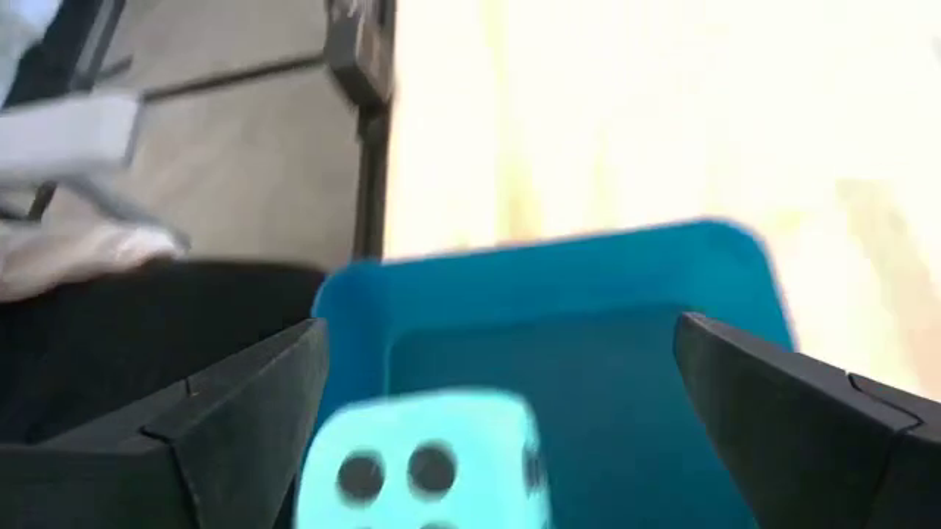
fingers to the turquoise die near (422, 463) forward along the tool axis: 2.9 centimeters.
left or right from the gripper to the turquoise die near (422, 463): Left.
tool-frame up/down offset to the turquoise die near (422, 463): 6.3 centimeters down.
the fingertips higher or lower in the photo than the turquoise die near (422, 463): Higher.
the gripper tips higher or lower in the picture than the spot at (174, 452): Higher.
